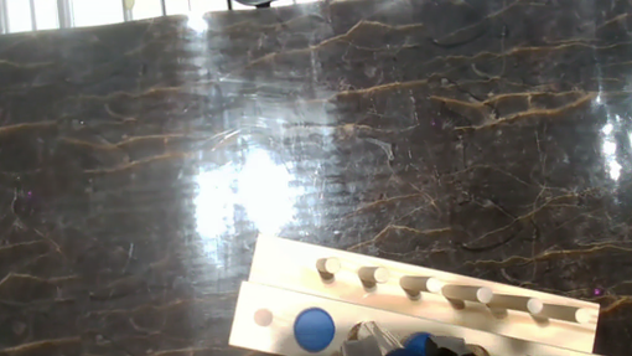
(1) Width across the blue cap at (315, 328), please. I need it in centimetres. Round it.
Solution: around 2 cm
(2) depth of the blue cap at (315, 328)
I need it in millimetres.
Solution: around 276 mm
